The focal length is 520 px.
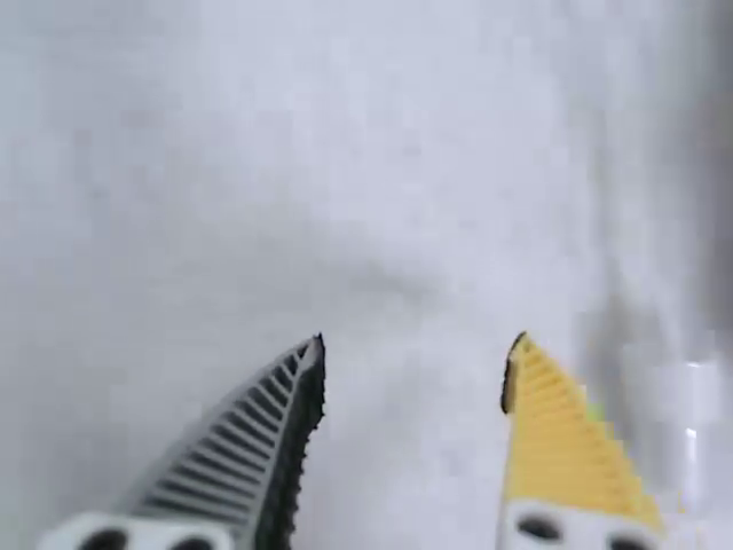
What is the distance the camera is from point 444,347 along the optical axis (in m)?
0.157

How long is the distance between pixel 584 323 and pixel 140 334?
0.456 feet

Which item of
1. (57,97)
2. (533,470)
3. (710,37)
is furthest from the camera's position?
(57,97)

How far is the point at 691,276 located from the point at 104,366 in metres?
0.183

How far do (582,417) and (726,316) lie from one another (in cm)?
7.7

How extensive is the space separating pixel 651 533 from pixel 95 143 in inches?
7.01

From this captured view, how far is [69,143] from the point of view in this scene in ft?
0.555

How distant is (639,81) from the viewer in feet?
0.471

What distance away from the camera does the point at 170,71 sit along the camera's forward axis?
161 millimetres

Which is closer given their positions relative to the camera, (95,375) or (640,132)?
(640,132)

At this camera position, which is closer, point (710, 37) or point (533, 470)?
point (533, 470)

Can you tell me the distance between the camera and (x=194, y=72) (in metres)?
0.160

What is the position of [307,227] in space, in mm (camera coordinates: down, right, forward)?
(-15, -18, 159)

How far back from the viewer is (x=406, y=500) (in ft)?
0.529

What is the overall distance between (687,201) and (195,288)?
149 mm

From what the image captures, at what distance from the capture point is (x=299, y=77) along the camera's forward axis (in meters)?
0.155

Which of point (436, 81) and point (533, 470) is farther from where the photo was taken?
point (436, 81)

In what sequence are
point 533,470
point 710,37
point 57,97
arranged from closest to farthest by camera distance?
point 533,470
point 710,37
point 57,97

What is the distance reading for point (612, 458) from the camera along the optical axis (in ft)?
0.293

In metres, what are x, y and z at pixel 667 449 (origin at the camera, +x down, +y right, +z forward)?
(0.050, 0.087, 0.150)

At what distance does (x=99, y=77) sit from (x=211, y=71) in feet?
0.126

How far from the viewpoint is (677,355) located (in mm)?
148

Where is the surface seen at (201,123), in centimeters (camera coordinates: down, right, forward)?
(-4.8, -5.1, 16.3)
